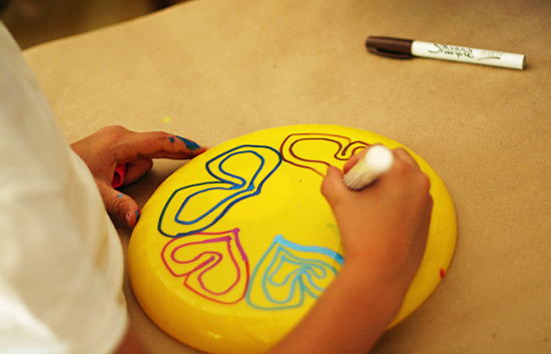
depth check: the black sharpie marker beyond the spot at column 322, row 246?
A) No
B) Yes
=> B
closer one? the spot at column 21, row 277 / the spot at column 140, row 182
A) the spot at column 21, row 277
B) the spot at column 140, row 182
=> A
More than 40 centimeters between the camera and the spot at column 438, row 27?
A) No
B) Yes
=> B
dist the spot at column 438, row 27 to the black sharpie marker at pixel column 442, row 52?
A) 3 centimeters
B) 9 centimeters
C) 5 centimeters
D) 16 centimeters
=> C
